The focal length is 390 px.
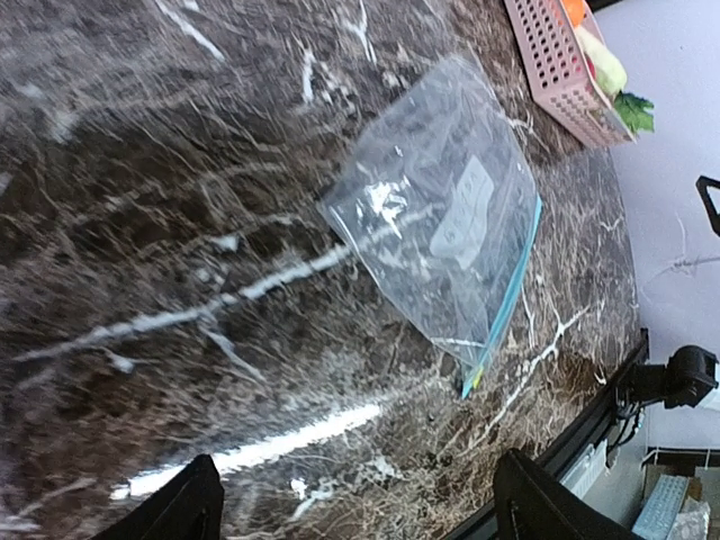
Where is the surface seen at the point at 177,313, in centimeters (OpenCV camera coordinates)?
(-7.4, 1.8, 15.3)

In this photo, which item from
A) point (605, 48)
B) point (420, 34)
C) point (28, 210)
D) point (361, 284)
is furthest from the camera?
point (605, 48)

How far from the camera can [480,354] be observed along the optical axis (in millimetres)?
260

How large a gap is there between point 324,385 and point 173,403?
0.249 ft

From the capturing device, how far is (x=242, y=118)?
181mm

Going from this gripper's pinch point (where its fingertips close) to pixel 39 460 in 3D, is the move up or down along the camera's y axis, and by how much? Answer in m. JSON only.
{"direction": "down", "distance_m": 0.022}

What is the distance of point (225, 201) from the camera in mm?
172

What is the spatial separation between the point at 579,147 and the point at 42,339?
0.62 m

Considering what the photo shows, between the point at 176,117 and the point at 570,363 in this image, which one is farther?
the point at 570,363

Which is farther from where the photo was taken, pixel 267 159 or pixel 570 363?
pixel 570 363

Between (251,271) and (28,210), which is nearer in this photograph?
(28,210)

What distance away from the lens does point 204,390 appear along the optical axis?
0.507 feet

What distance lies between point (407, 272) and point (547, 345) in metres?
0.20

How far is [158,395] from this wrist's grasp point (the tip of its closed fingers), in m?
0.10

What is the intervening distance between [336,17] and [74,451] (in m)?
0.29

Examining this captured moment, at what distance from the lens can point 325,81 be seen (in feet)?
0.71

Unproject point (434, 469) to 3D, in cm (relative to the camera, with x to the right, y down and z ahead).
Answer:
(5.6, 13.1, 22.8)

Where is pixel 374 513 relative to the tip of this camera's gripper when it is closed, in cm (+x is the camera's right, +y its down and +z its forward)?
(1.1, 8.8, 10.3)

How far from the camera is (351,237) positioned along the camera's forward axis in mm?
211

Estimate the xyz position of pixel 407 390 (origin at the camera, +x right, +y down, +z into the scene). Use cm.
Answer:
(3.4, 7.1, 22.2)

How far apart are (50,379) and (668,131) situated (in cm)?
93.5

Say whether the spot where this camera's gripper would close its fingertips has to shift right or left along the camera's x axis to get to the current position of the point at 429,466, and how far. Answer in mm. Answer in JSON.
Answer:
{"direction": "right", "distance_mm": 49}

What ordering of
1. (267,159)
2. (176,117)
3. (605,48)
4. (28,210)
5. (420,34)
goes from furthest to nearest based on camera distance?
(605,48) > (420,34) > (267,159) > (176,117) > (28,210)

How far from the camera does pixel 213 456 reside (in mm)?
152

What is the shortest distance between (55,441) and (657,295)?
91.2 centimetres

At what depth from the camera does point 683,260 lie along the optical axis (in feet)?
1.87

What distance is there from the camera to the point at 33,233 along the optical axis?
0.12 metres
